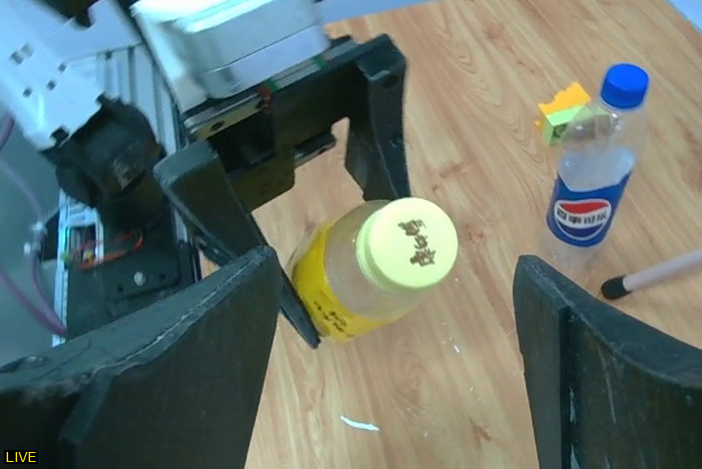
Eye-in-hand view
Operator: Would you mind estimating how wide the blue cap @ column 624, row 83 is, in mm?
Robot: 29
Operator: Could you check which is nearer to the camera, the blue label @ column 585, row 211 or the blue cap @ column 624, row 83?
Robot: blue cap
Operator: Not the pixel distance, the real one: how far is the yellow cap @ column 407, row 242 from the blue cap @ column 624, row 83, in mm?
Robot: 264
